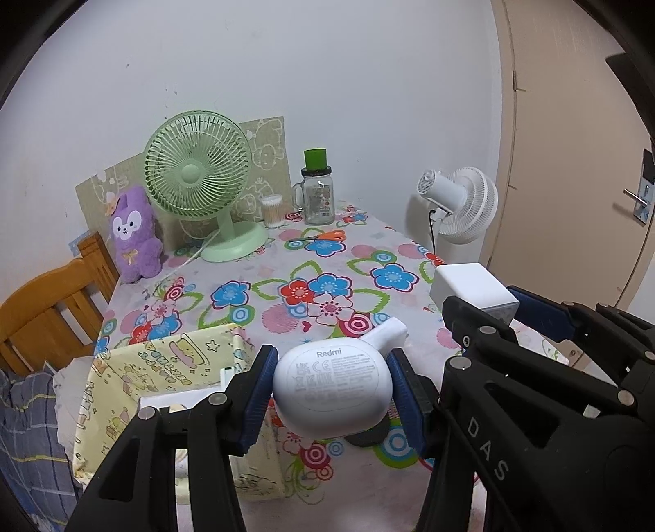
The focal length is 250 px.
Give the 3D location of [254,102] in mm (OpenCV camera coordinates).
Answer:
(-189, -460, 487)

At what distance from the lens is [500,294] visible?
12.1cm

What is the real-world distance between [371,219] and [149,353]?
566mm

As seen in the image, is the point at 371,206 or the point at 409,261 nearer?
the point at 409,261

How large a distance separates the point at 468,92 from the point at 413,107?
354 mm

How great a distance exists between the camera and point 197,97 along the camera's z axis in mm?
411

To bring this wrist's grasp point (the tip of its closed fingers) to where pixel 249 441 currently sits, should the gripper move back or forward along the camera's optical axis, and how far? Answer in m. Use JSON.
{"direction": "back", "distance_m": 0.062}

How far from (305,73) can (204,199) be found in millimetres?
445

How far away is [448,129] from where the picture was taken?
765 mm

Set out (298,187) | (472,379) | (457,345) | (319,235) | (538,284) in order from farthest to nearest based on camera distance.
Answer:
(538,284)
(298,187)
(319,235)
(457,345)
(472,379)

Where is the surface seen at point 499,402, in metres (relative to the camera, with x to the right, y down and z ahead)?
(0.050, 0.034, 0.056)

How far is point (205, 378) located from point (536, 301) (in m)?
0.31

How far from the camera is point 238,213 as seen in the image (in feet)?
2.09

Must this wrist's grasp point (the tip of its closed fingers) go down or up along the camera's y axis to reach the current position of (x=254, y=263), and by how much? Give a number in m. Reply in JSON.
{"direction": "up", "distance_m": 0.082}

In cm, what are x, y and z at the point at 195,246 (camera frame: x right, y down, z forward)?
(-35.3, -10.4, 58.5)

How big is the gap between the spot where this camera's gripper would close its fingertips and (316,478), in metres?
0.16

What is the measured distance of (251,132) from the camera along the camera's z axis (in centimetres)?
53.1

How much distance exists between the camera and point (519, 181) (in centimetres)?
87.6

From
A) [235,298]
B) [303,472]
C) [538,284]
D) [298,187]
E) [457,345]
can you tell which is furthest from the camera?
[538,284]

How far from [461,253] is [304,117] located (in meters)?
1.08

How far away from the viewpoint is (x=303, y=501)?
171 millimetres

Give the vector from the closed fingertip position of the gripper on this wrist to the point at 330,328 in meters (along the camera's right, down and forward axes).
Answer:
(0.001, 0.023, 0.215)

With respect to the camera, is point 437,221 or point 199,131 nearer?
point 199,131

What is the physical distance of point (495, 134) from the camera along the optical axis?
86.1cm

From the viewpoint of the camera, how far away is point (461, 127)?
30.85 inches

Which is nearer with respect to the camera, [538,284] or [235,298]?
[235,298]

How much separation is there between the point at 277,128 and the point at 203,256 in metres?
0.38
